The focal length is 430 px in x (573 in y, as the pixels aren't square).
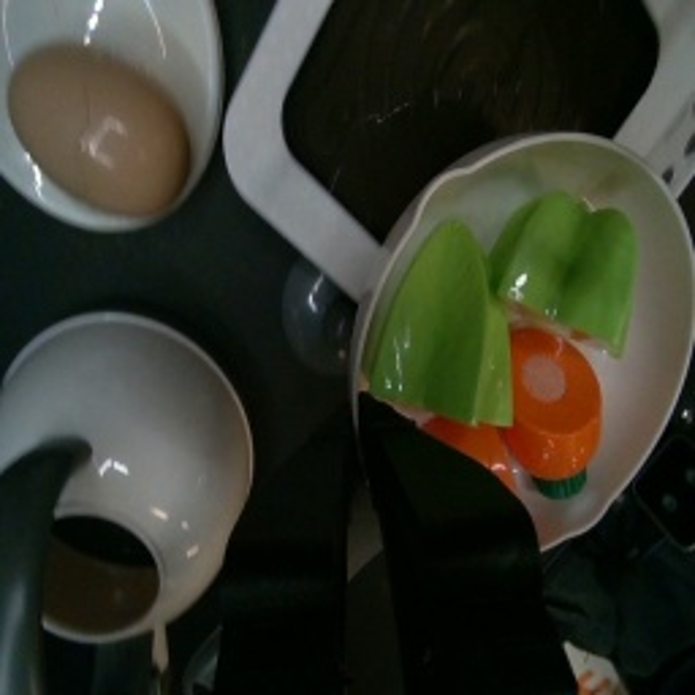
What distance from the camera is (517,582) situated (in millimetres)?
71

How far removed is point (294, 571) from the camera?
0.230ft

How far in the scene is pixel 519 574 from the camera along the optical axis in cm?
7.1
